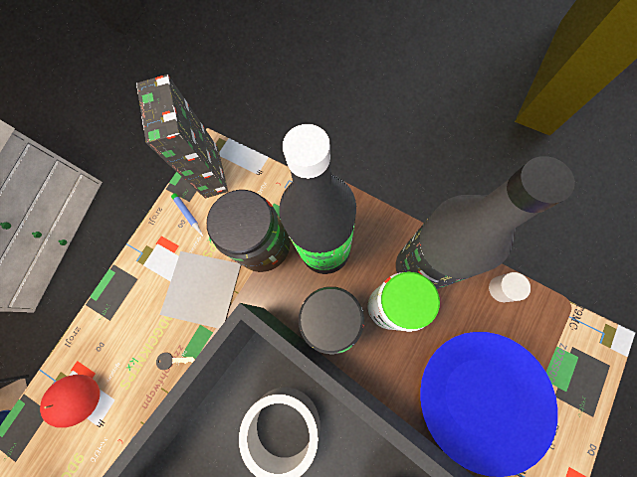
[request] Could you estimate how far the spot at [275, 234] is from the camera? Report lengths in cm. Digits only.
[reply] 39.3
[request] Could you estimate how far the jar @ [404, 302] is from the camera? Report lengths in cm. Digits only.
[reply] 32.2
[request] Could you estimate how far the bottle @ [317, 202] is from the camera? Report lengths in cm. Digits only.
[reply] 26.0
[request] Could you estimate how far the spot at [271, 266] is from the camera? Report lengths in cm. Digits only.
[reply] 46.9
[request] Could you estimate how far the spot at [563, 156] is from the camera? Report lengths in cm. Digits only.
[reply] 144.8
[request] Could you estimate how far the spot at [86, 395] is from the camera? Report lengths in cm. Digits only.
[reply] 42.4
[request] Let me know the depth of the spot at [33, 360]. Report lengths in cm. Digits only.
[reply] 136.1
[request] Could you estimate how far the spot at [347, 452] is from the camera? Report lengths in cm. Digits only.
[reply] 42.2
